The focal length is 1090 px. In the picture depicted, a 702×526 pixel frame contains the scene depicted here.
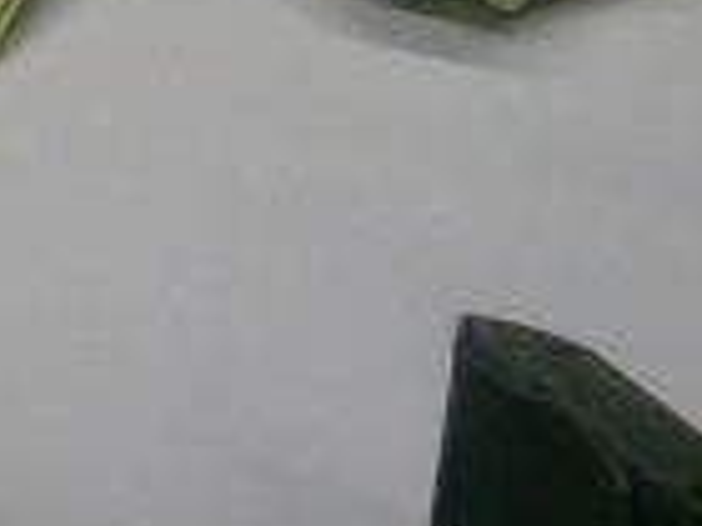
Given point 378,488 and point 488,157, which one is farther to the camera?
point 488,157

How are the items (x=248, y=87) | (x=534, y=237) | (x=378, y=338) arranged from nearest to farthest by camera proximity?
(x=378, y=338)
(x=534, y=237)
(x=248, y=87)

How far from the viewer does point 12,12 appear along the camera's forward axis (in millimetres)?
243

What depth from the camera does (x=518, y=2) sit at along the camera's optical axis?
0.823 feet

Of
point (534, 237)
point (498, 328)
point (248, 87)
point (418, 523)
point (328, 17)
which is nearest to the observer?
point (498, 328)

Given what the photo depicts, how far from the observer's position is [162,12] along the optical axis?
0.845 feet

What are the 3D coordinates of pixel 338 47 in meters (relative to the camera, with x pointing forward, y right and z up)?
(0.250, -0.004, 0.047)

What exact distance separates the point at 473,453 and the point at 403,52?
16.4 centimetres

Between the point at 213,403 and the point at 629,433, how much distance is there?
9.5cm

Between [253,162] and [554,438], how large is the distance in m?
0.137

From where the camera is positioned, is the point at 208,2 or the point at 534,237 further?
the point at 208,2

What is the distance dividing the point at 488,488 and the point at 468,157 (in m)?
0.133

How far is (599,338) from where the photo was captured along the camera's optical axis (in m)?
0.189

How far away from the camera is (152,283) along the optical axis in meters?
0.189

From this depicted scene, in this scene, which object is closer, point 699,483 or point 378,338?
point 699,483

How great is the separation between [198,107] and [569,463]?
159mm

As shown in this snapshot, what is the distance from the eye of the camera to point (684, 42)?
259mm

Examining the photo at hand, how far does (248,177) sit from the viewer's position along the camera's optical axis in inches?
8.40

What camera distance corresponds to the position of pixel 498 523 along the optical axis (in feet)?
0.311

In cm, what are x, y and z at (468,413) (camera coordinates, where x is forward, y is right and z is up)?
(10.0, 1.0, -1.3)

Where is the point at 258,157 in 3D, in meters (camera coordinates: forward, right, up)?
(0.218, -0.019, 0.021)

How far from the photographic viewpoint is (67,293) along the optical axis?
185 mm

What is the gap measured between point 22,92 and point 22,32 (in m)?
0.025
